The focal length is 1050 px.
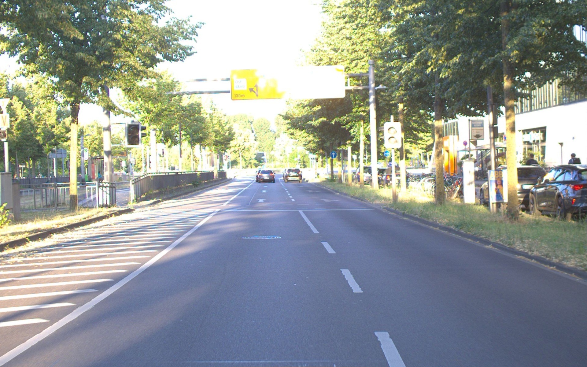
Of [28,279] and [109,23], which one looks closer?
[28,279]

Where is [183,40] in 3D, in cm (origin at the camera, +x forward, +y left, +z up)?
(3201, 329, 423)

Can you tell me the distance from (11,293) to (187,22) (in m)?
22.7

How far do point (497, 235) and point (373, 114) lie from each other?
44177 mm

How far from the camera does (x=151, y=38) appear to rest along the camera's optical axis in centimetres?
3229

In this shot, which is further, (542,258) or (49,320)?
(542,258)

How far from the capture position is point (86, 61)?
31973 millimetres

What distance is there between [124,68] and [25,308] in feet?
73.2

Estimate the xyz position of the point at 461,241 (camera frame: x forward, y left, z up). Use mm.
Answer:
(20462, -3321, -1205)

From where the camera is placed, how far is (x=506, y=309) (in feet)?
36.1

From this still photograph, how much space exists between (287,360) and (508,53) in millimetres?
16058

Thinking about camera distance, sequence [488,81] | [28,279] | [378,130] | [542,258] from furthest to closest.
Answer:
[378,130], [488,81], [542,258], [28,279]

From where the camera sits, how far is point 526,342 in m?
8.92

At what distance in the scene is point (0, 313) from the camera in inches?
429

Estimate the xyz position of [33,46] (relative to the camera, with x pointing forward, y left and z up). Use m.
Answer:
(32.41, 7.99, 4.10)

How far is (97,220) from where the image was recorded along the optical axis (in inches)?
1117

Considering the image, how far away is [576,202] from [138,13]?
45.2 feet

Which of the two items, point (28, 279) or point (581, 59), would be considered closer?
point (28, 279)

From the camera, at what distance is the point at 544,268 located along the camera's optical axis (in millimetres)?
15067

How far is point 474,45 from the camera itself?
2627 cm

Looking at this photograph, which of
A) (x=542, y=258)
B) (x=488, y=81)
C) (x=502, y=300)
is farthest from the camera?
(x=488, y=81)

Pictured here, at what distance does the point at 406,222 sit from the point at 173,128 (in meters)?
35.8

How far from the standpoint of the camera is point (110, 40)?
32.2 meters
